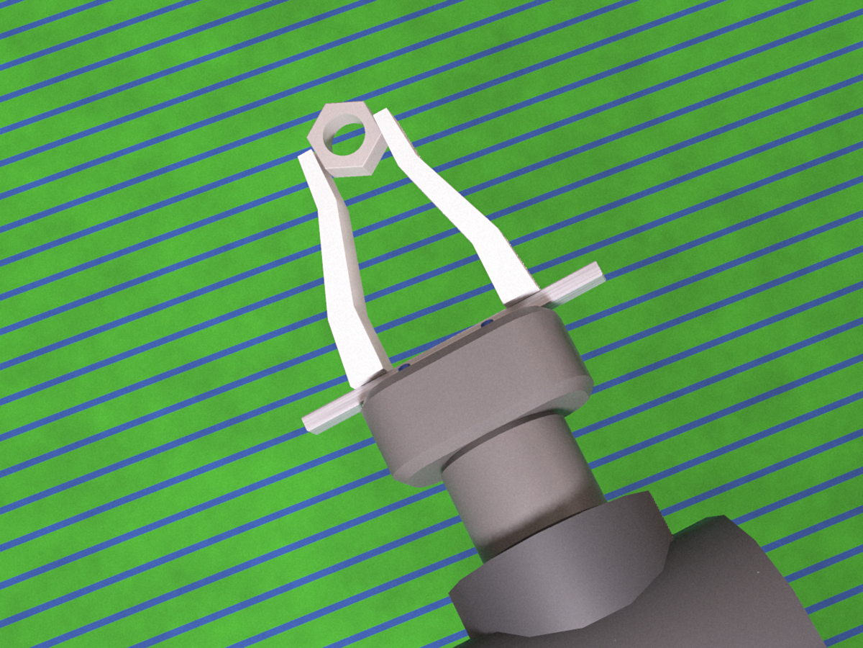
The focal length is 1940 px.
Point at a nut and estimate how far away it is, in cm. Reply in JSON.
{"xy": [332, 124], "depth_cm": 74.2}
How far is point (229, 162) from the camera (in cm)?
179.4
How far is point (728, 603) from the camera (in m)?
0.645
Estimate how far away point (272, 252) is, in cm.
176.4
